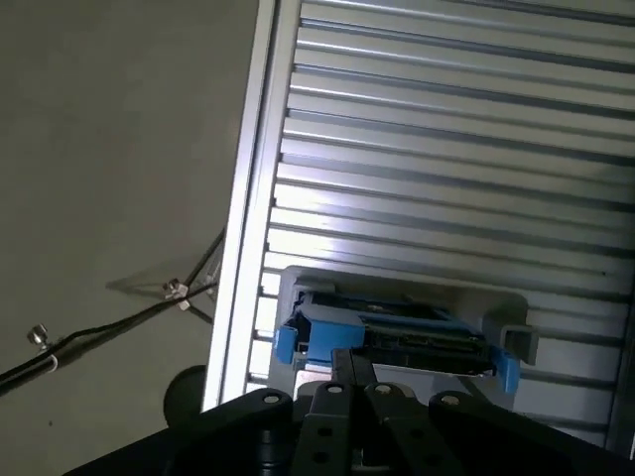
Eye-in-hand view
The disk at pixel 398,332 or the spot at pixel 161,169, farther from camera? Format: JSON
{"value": "spot at pixel 161,169"}

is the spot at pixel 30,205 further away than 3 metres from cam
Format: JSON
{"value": false}

